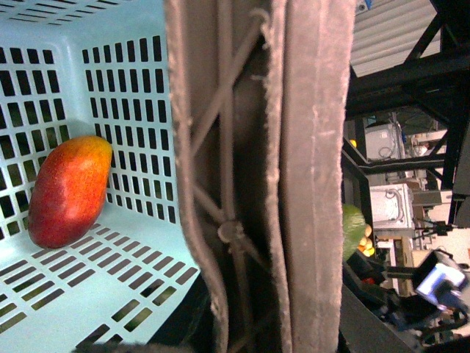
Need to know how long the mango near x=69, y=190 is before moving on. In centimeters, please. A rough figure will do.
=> 12 cm
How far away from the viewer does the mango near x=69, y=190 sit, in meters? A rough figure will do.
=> 0.28 m
